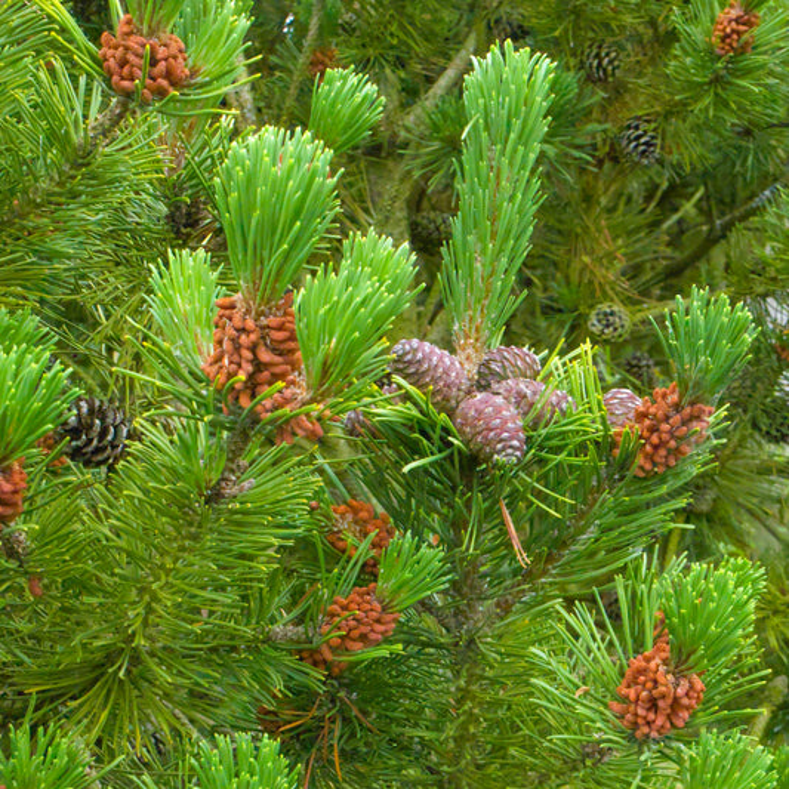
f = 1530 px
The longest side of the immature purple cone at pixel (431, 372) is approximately 3cm.
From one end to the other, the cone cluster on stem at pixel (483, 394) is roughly 7cm.
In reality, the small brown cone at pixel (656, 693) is 3cm wide.
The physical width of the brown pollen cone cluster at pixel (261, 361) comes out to 3cm.
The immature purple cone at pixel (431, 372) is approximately 2cm in width.
